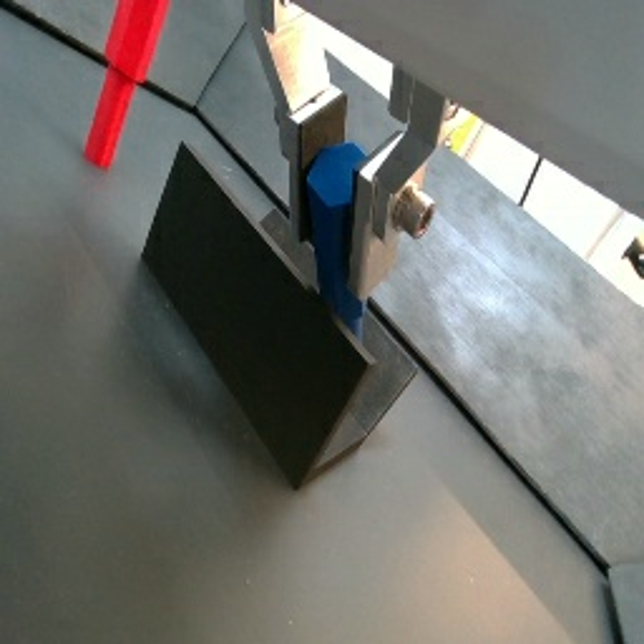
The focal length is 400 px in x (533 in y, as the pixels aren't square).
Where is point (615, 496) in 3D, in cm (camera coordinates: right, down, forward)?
(23.7, 10.2, 30.8)

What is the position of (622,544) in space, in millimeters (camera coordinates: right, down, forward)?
(232, 124, 294)

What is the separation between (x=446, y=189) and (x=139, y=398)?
395 millimetres

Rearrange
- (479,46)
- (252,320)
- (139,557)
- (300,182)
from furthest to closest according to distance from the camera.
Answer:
(252,320) → (300,182) → (139,557) → (479,46)

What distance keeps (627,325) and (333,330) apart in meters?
0.37

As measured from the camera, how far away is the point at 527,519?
10.65 inches

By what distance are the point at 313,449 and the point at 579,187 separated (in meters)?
0.48

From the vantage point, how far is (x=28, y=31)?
32.9cm

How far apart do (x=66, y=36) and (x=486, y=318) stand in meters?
0.44

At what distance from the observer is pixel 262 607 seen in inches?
4.32

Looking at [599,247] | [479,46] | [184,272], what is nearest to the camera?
[479,46]

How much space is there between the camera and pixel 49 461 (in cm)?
10.1

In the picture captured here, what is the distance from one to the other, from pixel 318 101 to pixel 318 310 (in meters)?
0.05

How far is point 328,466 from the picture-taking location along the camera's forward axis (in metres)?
0.17

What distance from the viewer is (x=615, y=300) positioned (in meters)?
0.38

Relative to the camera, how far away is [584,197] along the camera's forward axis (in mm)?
467

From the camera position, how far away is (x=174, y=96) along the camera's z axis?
469 mm

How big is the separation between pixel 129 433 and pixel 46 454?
0.02 metres

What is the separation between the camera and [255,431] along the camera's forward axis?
0.16 m

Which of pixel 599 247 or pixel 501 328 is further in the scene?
pixel 599 247

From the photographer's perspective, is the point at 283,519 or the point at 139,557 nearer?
the point at 139,557

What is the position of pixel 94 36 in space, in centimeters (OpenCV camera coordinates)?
(-21.6, -21.3, 38.3)

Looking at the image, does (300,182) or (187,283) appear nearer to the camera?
(300,182)
